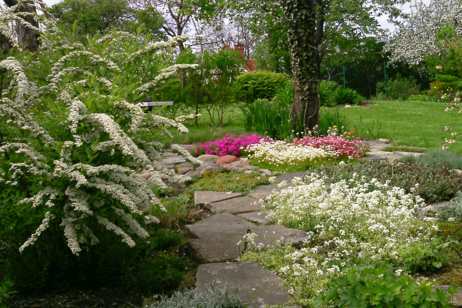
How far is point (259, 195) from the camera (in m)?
4.375
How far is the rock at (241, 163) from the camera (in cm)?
591.4
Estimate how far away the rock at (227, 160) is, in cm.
602.7
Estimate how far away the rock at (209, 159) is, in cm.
637.1
